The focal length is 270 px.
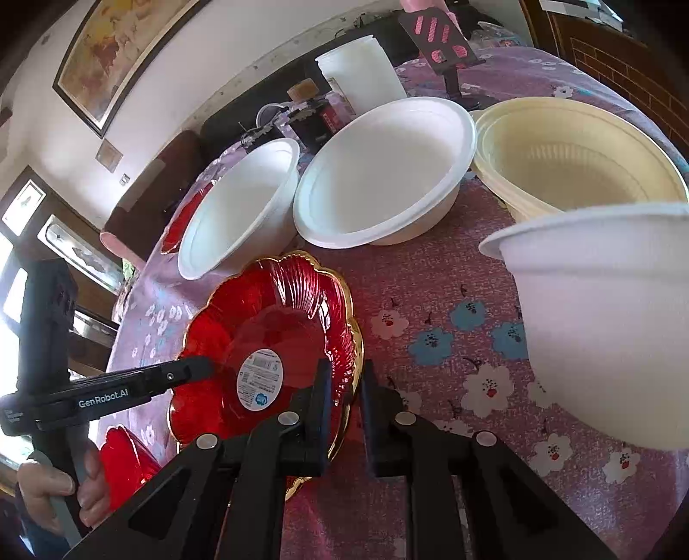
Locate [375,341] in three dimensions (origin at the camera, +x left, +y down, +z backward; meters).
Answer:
(-0.019, 0.024, -0.143)

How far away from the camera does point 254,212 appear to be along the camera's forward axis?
10.12 inches

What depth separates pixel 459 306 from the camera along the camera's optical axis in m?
0.13

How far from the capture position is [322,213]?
0.566ft

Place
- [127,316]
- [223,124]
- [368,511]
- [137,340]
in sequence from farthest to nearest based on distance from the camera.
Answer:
[223,124] > [127,316] > [137,340] > [368,511]

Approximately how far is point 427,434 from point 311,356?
9.9cm

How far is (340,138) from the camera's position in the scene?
18.6 cm

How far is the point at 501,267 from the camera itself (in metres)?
0.12

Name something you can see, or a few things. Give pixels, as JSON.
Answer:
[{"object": "cream plastic bowl", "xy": [576, 155]}]

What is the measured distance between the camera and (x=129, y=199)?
1.02m

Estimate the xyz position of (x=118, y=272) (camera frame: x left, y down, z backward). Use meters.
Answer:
(2.794, -0.314, -2.450)

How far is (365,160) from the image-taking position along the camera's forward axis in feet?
0.61

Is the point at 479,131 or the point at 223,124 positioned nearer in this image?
the point at 479,131

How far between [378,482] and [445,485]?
0.07 meters

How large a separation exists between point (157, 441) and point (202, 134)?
182.4 cm

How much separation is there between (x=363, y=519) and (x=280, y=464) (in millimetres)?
75

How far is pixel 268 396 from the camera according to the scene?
16.0 cm

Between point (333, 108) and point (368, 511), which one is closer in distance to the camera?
point (368, 511)
